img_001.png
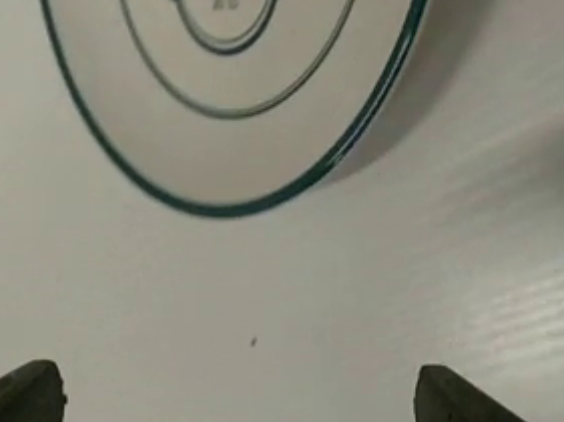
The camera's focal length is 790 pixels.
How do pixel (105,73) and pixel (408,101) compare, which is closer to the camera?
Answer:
Pixel (408,101).
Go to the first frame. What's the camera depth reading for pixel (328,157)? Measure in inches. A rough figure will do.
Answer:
About 8 inches.
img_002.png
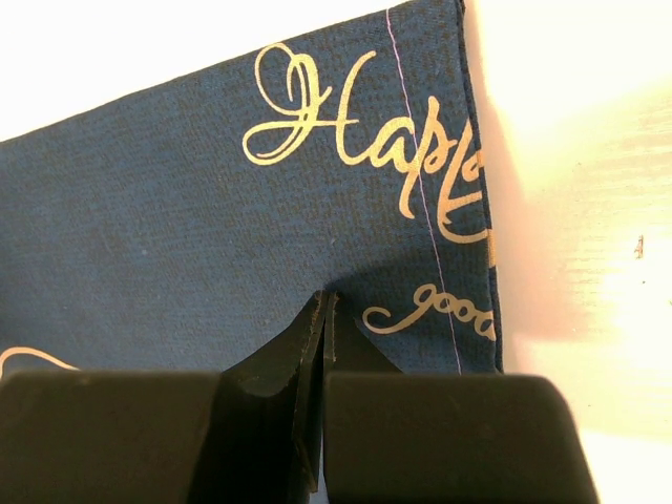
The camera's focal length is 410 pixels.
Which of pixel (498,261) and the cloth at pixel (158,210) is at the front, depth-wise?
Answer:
Pixel (498,261).
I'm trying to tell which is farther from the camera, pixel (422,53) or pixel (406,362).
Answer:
Pixel (406,362).
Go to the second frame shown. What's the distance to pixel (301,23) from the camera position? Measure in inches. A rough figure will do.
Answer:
About 5 inches.
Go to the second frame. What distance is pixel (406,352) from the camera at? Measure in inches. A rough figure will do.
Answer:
About 6 inches.
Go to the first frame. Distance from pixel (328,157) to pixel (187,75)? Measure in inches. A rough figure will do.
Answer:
About 3 inches.
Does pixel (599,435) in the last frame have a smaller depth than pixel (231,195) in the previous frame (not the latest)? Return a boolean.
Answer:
True
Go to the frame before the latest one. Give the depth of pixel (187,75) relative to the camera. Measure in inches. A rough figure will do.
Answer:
About 11 inches.
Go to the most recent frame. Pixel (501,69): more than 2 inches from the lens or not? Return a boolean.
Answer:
True
